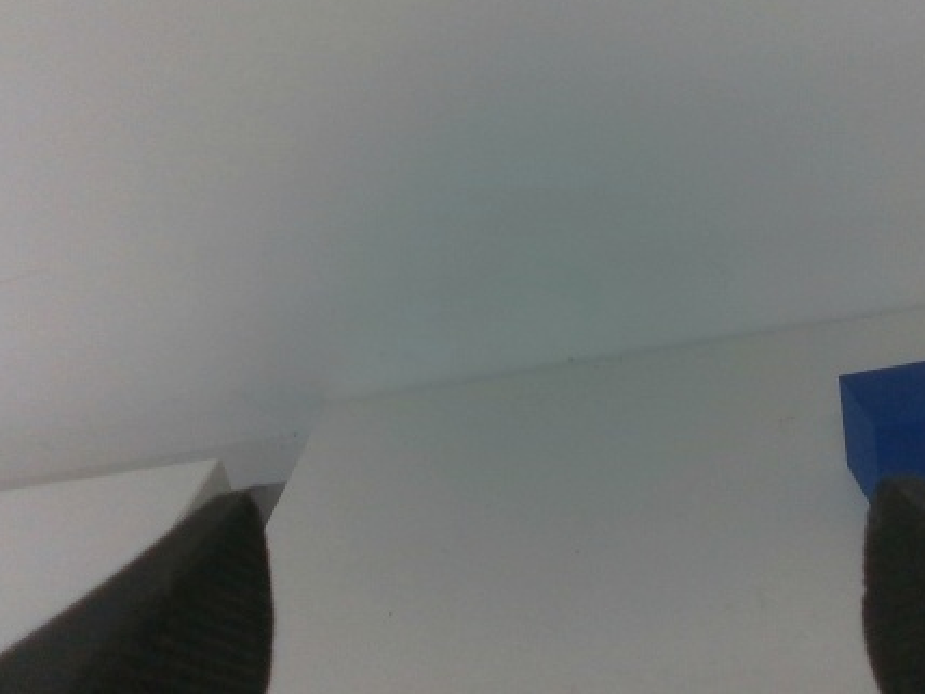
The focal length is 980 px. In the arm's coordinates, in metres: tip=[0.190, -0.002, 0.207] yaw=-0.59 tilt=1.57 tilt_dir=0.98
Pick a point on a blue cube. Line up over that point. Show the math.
Blue cube: at (917, 414)
Spot straight below the gripper: below the image
Offset right in the image ≈ 0.140 m
Offset up in the image ≈ 0.279 m
Image right, in the arm's axes = (cos(yaw), sin(yaw)) = (cos(-0.59), sin(-0.59)) = (0.831, -0.556)
Image up, in the arm's axes = (-sin(yaw), cos(yaw)) = (0.556, 0.831)
Move = offset right · image right + offset up · image up = 0.140 · (0.831, -0.556) + 0.279 · (0.556, 0.831) = (0.271, 0.154) m
Goal = tip + move = (0.190, -0.002) + (0.271, 0.154) = (0.461, 0.152) m
Distance to move = √(0.271² + 0.154²) = 0.312 m
Lined up before moving (within 0.02 m)? 0.312 ≥ 0.02, so no
